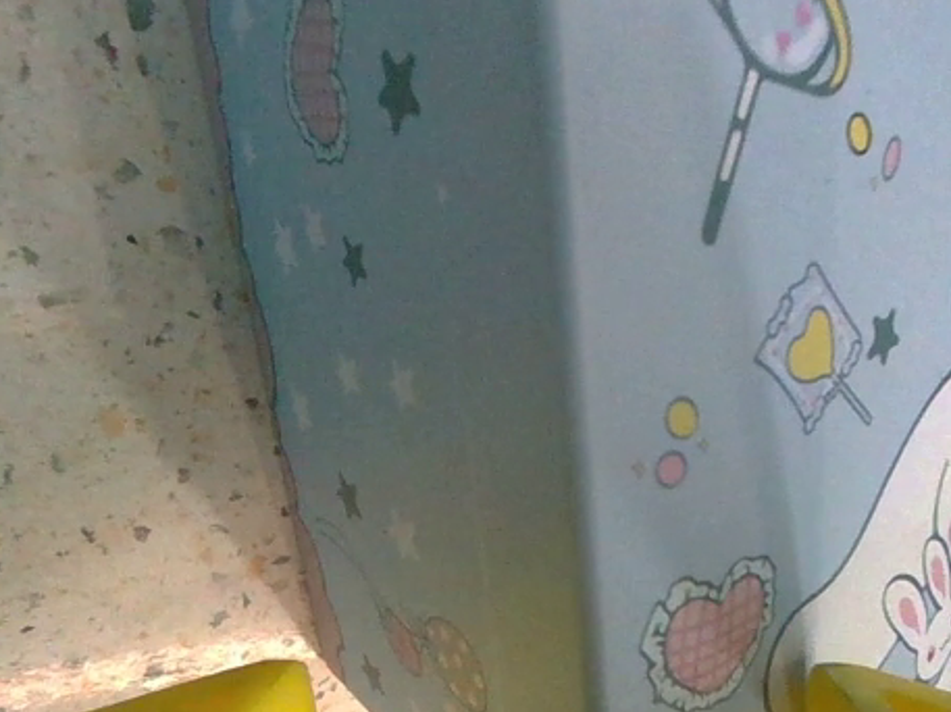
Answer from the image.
where's the pale blue cartoon-printed tin seen at x=731, y=267 from the tool tip, lateral vertical and depth
14 millimeters to the right, 53 millimeters up, 4 millimeters back.
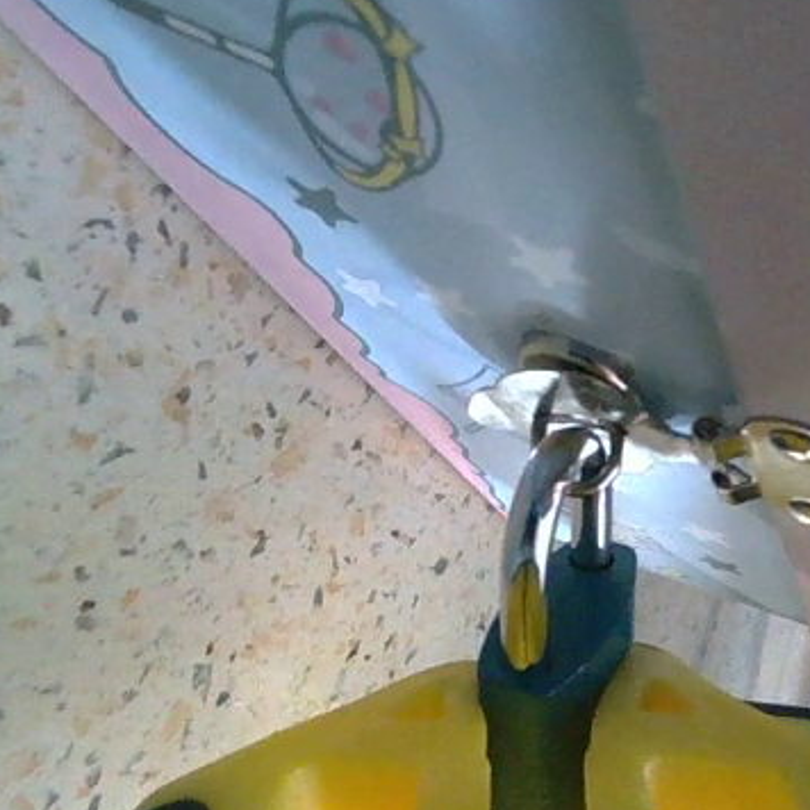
where's the padlock seen at x=558, y=640 from the tool tip, lateral vertical and depth
2 millimeters to the right, 15 millimeters up, 6 millimeters back.
